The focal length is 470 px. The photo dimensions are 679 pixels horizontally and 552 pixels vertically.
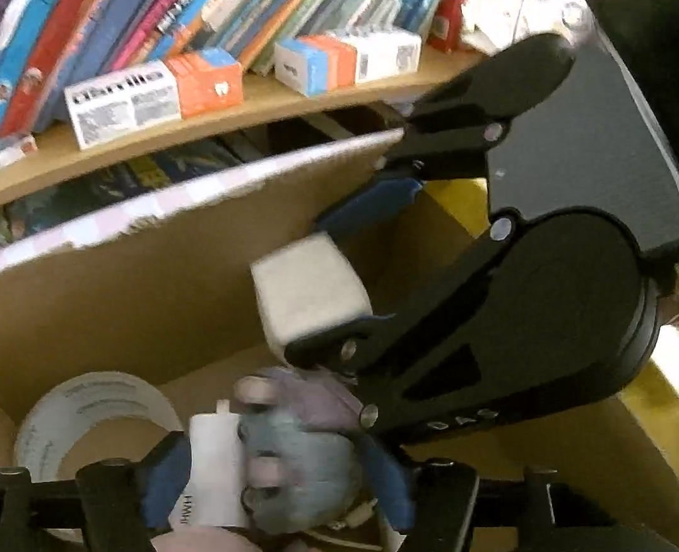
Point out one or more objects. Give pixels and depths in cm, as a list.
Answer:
- toy truck (301, 479): 14.1 cm

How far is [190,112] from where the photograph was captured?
36.6 centimetres

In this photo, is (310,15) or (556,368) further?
(310,15)

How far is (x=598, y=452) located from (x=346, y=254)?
6.31 inches

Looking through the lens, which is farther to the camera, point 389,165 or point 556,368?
point 389,165

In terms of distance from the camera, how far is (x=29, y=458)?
0.17 m

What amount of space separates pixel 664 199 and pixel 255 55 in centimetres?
40.2

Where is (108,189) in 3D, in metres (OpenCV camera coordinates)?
(-0.233, -0.094, 0.439)

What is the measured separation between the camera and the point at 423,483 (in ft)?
0.29

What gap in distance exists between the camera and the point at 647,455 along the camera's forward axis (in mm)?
144

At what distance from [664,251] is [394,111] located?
55.4 cm

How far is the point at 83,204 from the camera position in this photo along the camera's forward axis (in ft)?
1.36

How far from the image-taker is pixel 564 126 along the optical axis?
0.11 m

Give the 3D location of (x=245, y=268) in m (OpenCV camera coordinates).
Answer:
(-0.044, -0.004, 0.216)

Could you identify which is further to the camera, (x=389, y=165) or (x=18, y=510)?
(x=389, y=165)

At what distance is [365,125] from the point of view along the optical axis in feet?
1.94

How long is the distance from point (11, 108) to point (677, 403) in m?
0.48

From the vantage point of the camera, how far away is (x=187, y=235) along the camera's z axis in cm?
18.4
